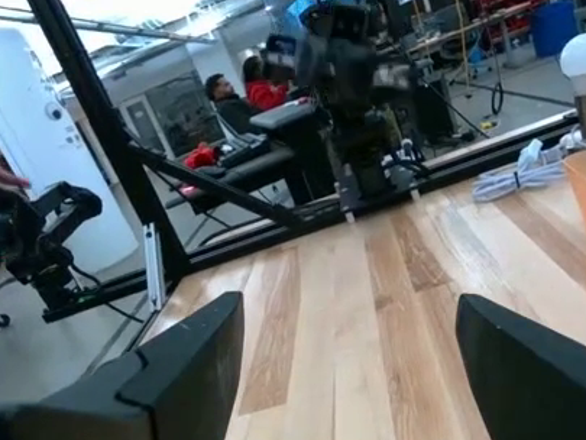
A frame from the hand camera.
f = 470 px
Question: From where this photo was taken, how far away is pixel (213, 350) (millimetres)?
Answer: 80 millimetres.

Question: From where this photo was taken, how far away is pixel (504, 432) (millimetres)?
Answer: 83 millimetres.

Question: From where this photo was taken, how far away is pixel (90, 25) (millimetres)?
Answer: 4732 millimetres.

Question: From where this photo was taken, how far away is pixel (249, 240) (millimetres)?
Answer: 798 millimetres.

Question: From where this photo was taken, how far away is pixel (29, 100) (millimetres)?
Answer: 3767 millimetres.

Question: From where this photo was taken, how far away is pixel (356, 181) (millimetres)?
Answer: 765 millimetres.

